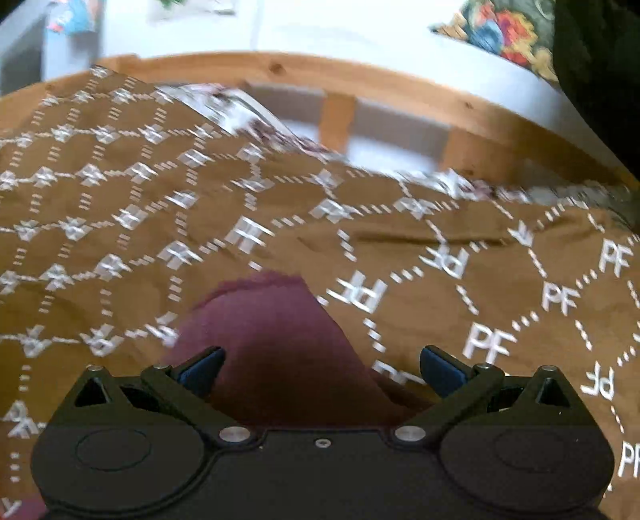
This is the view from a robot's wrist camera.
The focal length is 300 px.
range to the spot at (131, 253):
24.0 centimeters
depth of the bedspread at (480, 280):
20.9 centimeters
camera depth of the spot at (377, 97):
36.5 centimeters
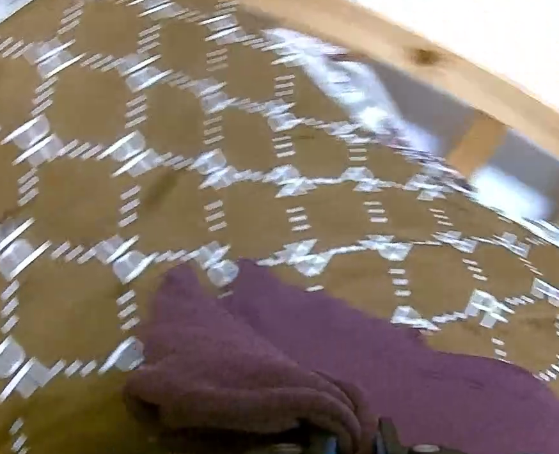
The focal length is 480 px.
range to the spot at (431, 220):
41.9 centimeters
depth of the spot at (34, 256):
24.5 centimeters
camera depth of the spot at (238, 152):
38.8 centimeters
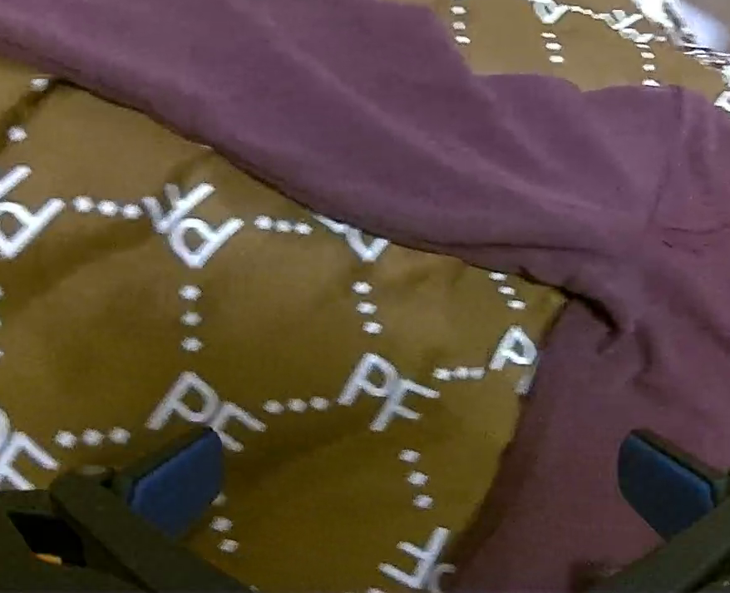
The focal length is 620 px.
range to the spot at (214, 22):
22.4 centimeters
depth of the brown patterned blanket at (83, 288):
18.7 centimeters
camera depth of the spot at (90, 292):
18.9 centimeters
